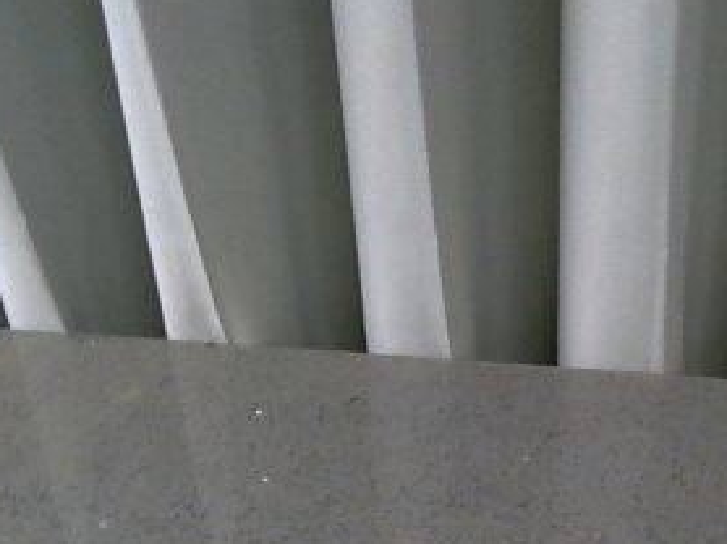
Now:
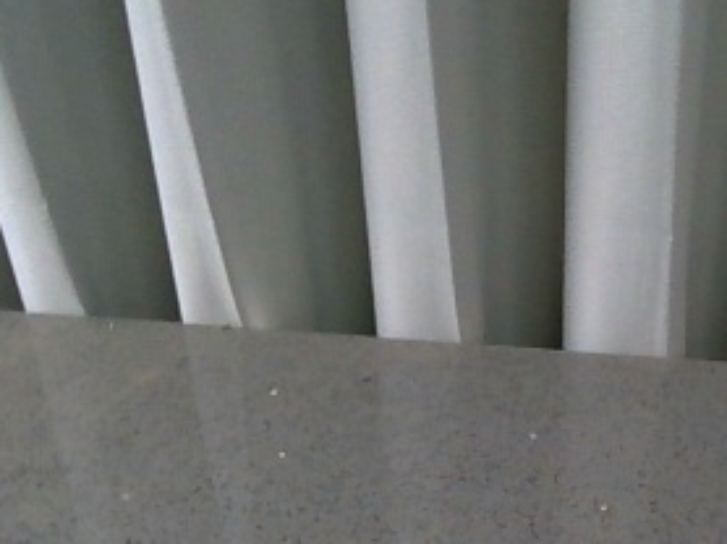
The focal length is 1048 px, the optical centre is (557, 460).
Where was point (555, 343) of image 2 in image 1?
[549, 360]
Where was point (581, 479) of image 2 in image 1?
[575, 505]
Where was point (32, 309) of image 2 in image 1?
[14, 326]
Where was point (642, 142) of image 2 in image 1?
[636, 154]
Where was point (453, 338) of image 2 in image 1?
[444, 354]
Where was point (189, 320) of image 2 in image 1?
[173, 336]
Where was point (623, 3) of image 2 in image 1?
[617, 12]
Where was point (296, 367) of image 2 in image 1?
[282, 386]
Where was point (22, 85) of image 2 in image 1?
out of view
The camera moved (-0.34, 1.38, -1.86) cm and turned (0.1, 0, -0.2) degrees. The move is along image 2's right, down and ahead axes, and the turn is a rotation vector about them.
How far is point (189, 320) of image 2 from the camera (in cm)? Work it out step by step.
In image 1: (173, 336)
Lens distortion: small
With the camera's turn undone = (173, 336) rotated by (-0.1, 0, 0.2) degrees = (174, 337)
Shift in y = 337 - 320 = 17 px
Pixels from centre = 337 - 460 = -123 px
Depth = (focal length * move down - pixels from centre * move ahead) / shift = (1048 * 1.38 - (-123) * (-1.86)) / 17 = (1446.24 - 228.78) / 17 = 1217.46 / 17 = 71.6 cm
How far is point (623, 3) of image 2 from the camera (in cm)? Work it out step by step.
In image 1: (617, 12)
Lens distortion: small
With the camera's turn undone = (617, 12) rotated by (-0.1, 0, 0.2) degrees = (619, 14)
Shift in y = 14 - 3 = 11 px
Pixels from centre = 14 - 460 = -446 px
Depth = (focal length * move down - pixels from centre * move ahead) / shift = (1048 * 1.38 - (-446) * (-1.86)) / 11 = (1446.24 - 829.56) / 11 = 616.68 / 11 = 56.1 cm
